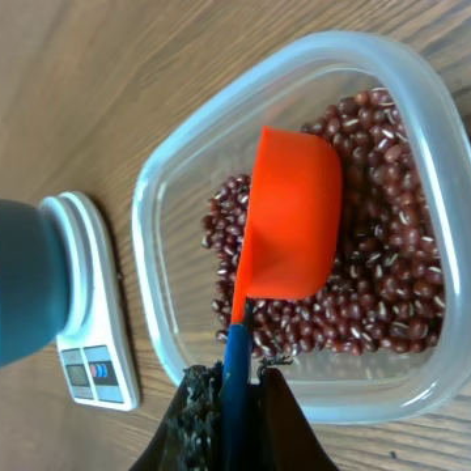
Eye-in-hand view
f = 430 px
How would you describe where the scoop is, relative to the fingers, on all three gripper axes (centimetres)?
1.5 centimetres to the right; 2.3 centimetres up; 5.8 centimetres forward
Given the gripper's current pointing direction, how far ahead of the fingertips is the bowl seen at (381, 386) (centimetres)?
2.1 centimetres
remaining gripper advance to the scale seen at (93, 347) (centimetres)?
25.3 centimetres
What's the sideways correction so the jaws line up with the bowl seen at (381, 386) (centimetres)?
3.8 centimetres to the right
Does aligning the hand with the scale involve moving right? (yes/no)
No
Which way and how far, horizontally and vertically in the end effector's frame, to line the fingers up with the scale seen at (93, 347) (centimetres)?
15.1 centimetres to the left; 19.7 centimetres down
